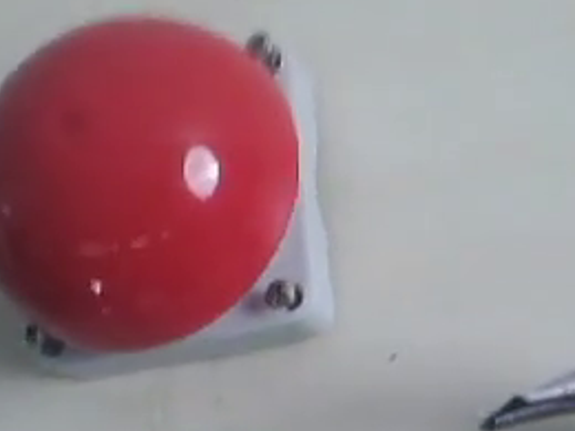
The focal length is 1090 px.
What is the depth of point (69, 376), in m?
0.323
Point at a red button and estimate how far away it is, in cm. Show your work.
Position in the image: (138, 177)
Edges: (134, 18), (134, 348)
Size in pixels = 348 - 18 = 330 px
Actual size ≈ 8.4 cm
Distance from the camera = focal length * actual size / size in pixels = 1090 * 8.4 / 330 = 27.7 cm
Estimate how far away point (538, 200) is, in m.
0.319
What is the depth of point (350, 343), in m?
0.315
